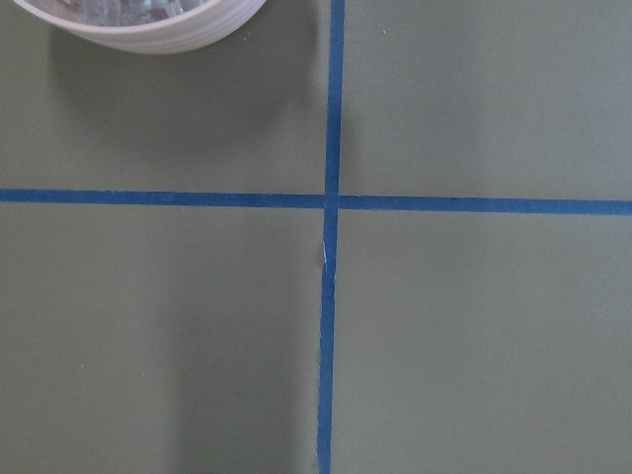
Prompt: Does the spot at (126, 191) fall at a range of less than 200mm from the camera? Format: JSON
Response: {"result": false}

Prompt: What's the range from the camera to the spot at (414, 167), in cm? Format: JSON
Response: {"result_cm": 32.8}

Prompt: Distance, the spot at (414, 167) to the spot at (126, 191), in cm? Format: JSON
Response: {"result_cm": 21.2}

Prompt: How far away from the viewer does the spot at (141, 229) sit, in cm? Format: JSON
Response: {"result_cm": 33.7}

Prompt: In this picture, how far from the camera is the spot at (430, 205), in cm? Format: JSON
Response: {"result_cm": 32.6}

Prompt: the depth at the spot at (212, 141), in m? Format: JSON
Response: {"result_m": 0.336}

